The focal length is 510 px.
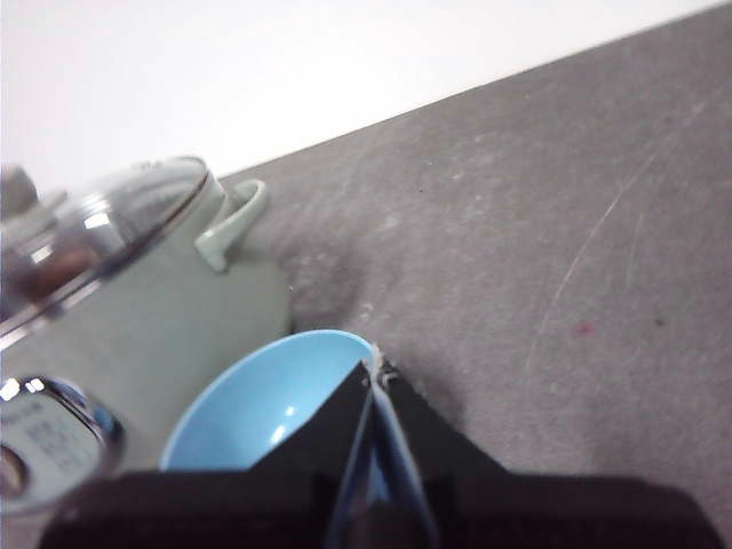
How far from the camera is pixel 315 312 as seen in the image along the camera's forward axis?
0.422m

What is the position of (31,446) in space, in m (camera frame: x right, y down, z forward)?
(-0.172, 0.087, 0.259)

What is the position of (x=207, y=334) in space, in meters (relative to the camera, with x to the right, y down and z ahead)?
(-0.098, 0.036, 0.302)

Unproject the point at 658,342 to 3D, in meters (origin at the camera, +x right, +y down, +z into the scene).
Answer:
(0.143, 0.035, 0.263)

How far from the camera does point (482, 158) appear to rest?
52.8cm

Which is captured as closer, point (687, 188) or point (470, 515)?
point (470, 515)

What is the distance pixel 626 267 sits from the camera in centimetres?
31.6

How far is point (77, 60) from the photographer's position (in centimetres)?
80.8

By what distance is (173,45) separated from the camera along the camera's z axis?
2.529ft

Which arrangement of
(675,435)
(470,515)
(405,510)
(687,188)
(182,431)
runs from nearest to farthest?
(470,515), (405,510), (675,435), (182,431), (687,188)

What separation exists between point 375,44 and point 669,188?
48.7 cm

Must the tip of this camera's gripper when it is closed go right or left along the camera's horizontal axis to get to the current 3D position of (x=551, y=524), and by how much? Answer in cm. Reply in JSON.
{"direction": "right", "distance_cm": 1.8}

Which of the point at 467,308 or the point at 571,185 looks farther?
the point at 571,185

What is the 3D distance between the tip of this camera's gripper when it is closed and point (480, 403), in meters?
0.162

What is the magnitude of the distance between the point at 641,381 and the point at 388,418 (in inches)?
7.73

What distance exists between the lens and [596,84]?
1.837 ft

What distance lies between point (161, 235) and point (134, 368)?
0.074 m

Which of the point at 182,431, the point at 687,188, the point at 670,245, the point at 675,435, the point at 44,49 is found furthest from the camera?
the point at 44,49

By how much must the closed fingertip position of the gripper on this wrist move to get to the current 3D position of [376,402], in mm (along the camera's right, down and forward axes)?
(0, 1, -25)

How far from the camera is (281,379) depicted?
30.2cm

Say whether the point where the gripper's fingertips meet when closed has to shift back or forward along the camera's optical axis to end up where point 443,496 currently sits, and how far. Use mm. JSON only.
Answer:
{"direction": "back", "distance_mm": 69}

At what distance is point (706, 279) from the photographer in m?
0.282

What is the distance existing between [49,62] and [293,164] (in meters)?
0.424

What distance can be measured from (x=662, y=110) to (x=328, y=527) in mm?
495

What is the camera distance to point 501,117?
0.596 metres

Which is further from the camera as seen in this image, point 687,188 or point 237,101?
point 237,101

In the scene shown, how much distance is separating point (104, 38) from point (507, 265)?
2.417 feet
